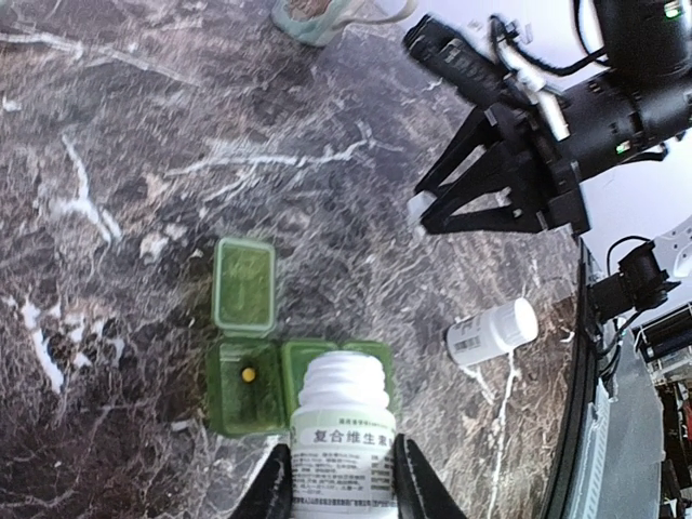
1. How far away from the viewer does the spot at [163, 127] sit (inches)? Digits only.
7.6
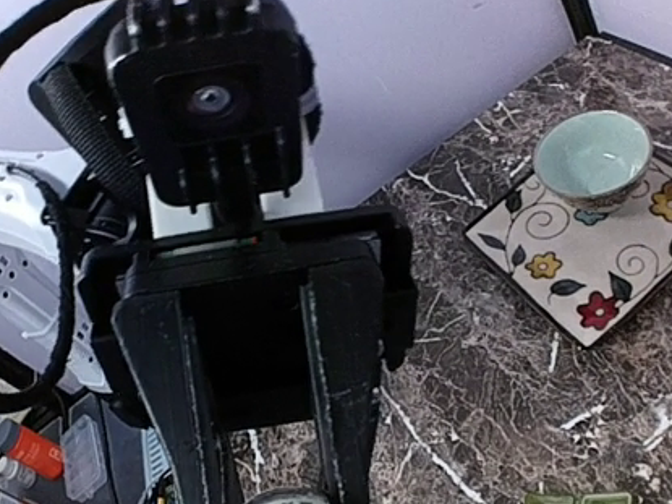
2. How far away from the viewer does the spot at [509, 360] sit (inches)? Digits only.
19.0
